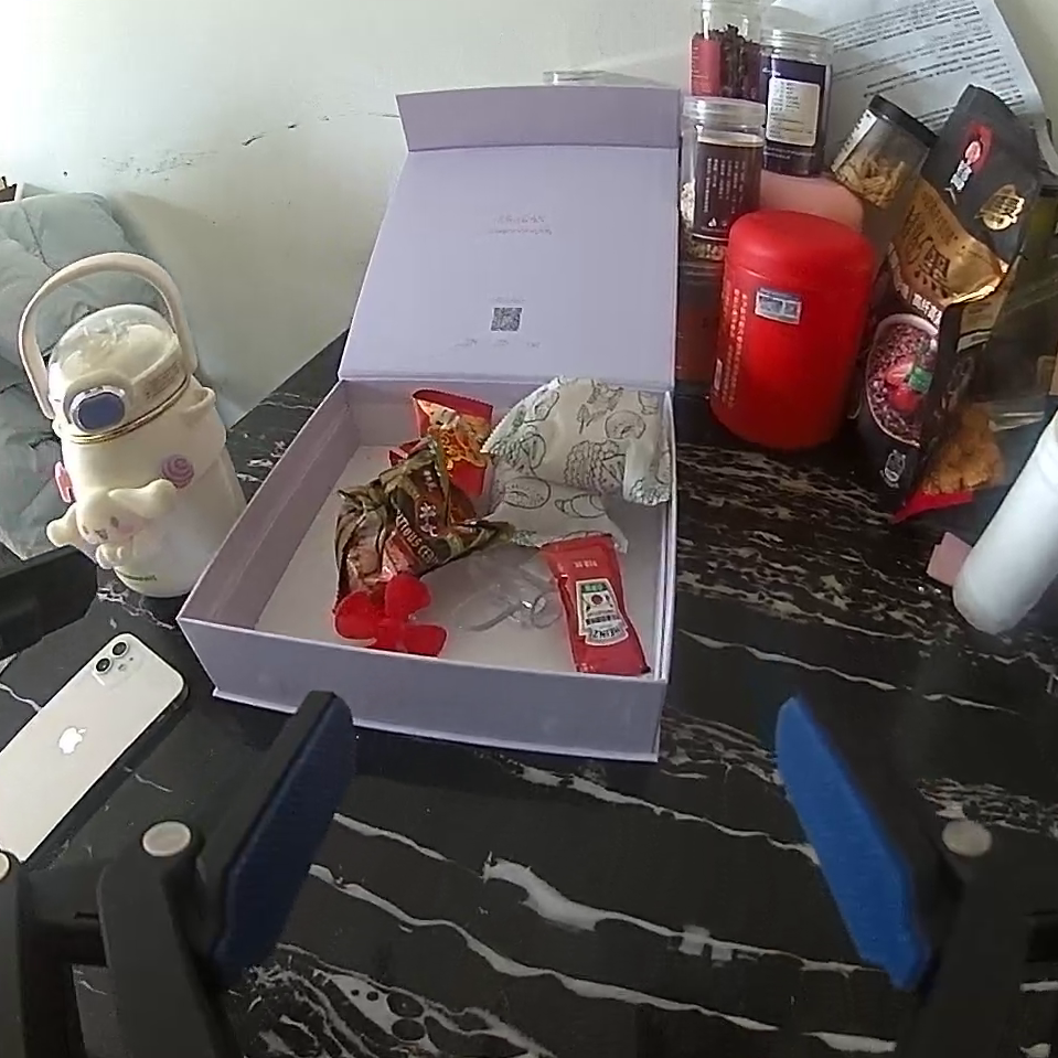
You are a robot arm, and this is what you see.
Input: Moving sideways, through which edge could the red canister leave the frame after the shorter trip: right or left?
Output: right
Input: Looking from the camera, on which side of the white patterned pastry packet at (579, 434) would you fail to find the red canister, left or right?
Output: left
